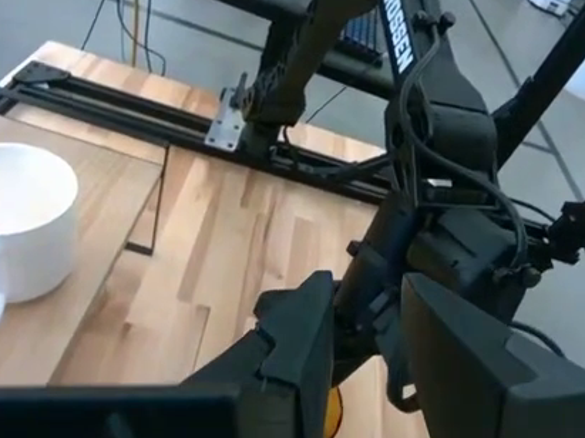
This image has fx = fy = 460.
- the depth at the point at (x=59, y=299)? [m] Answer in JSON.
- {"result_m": 0.368}
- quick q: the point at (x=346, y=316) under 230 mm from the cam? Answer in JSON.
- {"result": false}
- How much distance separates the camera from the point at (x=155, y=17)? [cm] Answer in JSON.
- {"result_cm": 260.0}
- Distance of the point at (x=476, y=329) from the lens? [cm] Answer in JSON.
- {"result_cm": 7.4}
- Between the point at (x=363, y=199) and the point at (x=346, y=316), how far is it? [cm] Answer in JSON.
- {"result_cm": 44.4}
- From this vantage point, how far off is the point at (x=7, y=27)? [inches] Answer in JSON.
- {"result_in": 90.6}
